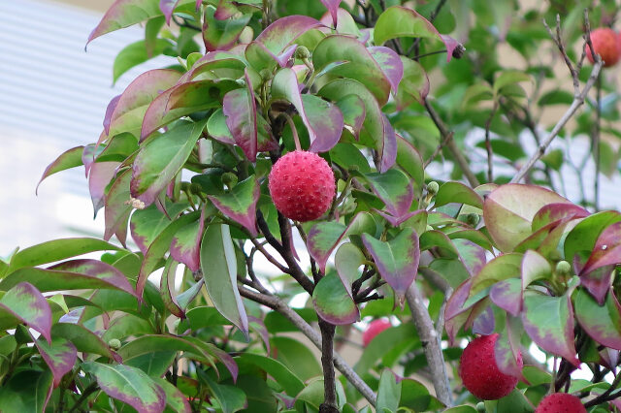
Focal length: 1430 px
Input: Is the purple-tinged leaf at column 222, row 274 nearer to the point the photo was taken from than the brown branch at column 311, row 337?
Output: Yes.
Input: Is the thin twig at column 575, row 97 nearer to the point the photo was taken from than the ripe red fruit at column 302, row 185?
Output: No.
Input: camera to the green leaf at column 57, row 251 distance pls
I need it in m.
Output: 0.507 meters.
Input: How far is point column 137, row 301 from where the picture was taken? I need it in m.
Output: I'd say 0.523 meters.
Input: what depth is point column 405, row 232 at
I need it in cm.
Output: Approximately 47.0 centimeters.
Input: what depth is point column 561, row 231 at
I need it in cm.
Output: Point column 561, row 231 sits about 44.7 centimeters away.
